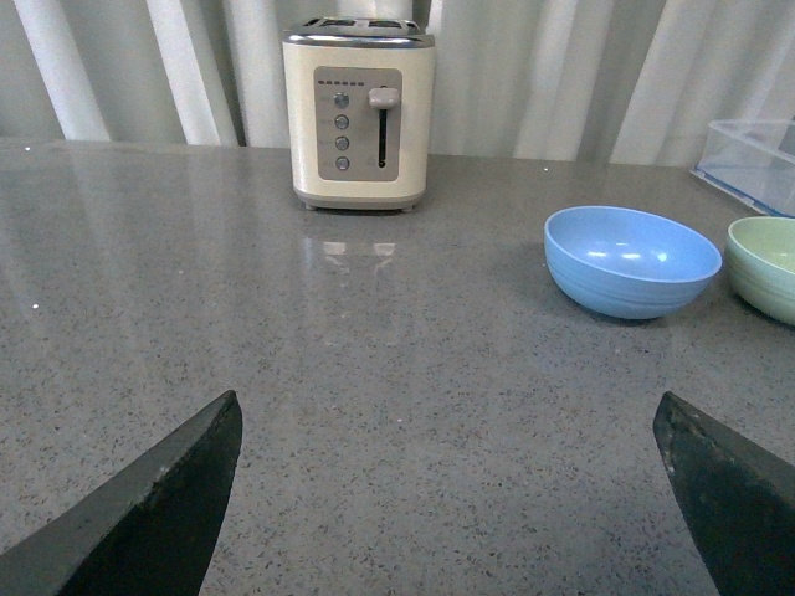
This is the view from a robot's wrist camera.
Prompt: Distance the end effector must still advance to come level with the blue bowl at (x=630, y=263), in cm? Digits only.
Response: 34.4

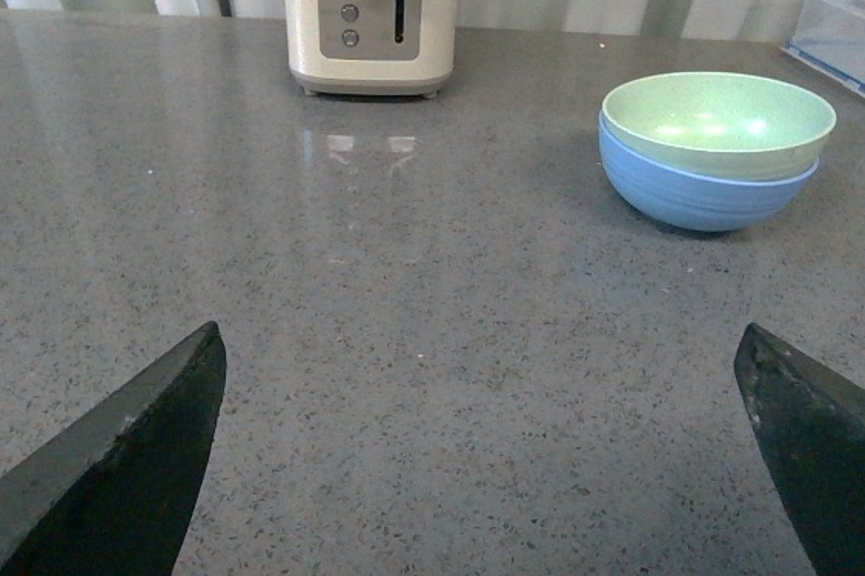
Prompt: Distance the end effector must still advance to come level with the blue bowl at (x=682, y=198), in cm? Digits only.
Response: 25.3

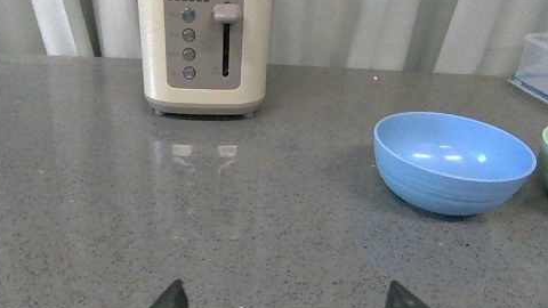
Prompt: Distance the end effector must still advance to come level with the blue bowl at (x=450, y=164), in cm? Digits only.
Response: 34.5

